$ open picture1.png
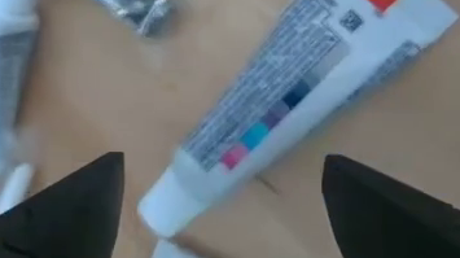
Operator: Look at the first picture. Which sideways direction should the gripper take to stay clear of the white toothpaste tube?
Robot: left
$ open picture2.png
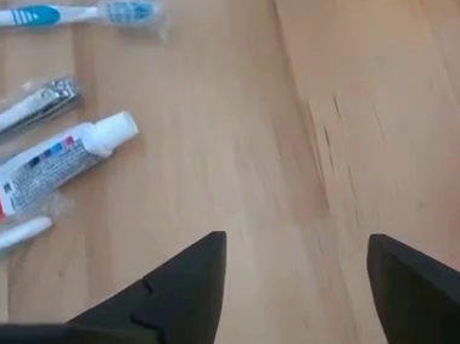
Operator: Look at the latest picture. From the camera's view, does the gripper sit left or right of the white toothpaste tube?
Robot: right
